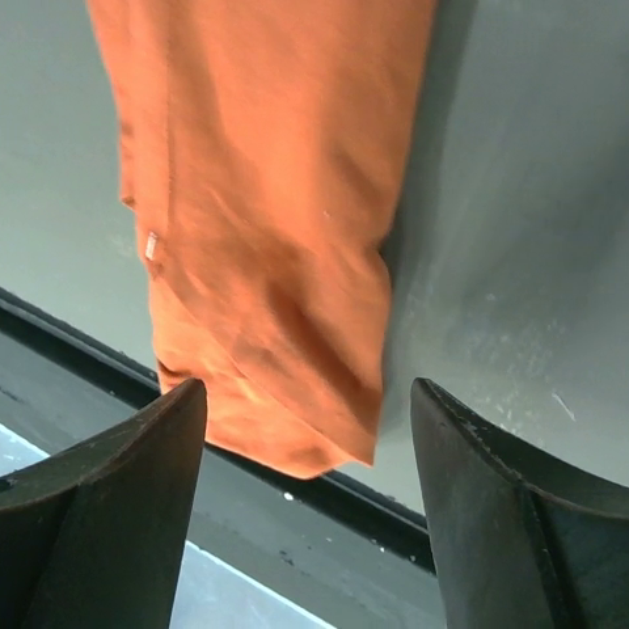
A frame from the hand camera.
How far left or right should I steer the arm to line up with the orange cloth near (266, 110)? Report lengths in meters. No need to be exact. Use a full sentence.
For the fingers to line up with the orange cloth, the hand should shift 0.01 m to the left.

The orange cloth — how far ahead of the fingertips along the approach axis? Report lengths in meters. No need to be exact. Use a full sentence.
To be level with the orange cloth, the gripper must still advance 0.04 m.

